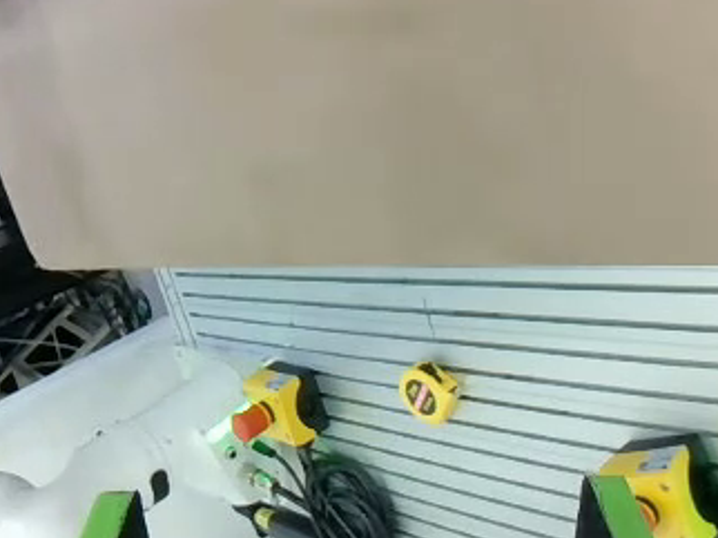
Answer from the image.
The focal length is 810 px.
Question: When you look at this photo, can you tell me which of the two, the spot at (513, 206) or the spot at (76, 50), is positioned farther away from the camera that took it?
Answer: The spot at (76, 50).

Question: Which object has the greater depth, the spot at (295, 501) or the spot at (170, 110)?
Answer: The spot at (295, 501).

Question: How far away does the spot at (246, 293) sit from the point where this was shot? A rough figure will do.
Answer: 98 cm.

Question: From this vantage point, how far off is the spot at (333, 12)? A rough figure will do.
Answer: 49 cm.

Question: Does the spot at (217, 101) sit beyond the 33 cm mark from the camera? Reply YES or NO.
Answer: YES.

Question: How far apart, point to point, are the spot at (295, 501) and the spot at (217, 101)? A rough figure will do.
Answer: 59 cm.

